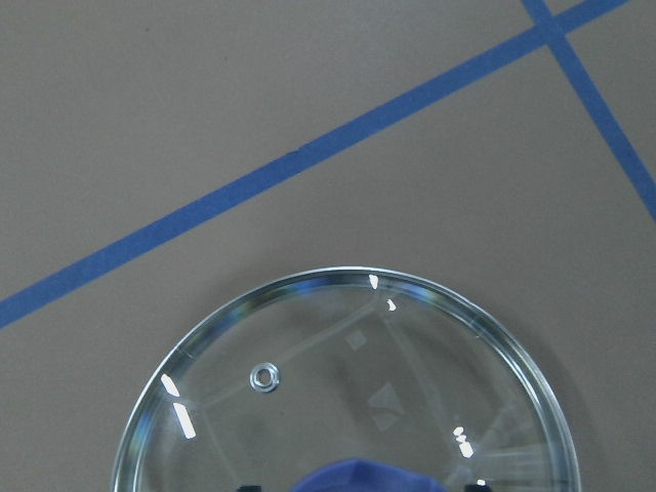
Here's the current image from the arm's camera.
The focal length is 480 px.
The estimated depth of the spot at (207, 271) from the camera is 0.205 m.
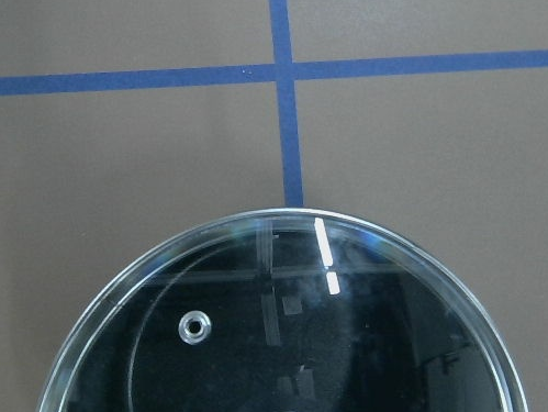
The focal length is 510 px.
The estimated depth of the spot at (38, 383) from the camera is 0.263 m.
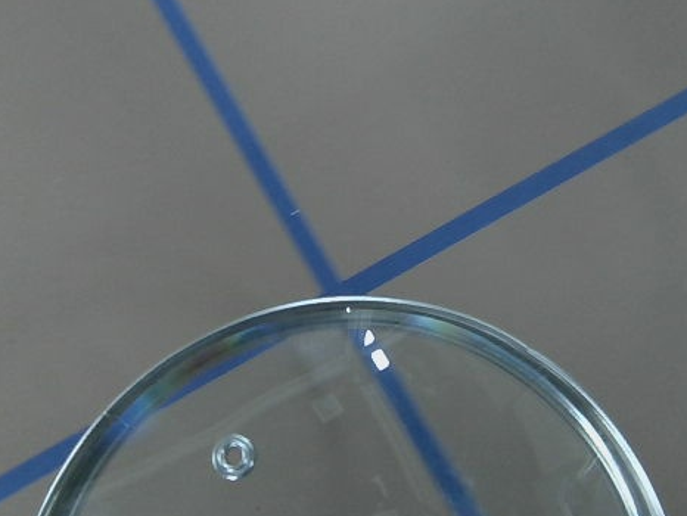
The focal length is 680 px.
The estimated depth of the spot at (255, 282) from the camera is 0.316 m.
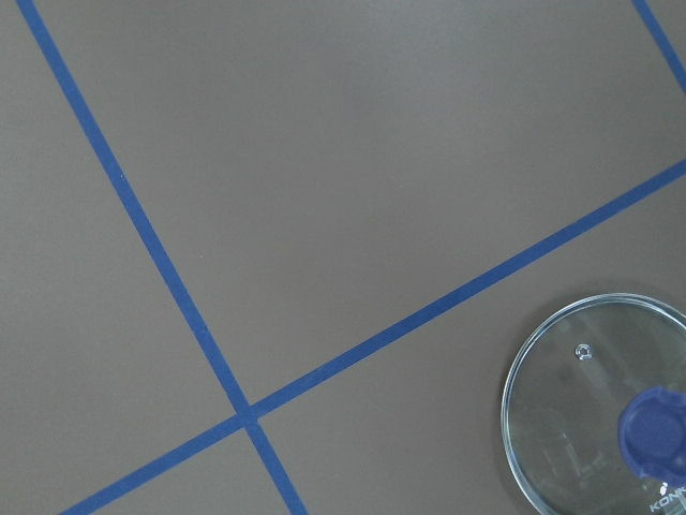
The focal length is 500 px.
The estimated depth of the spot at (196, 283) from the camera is 0.344 m.
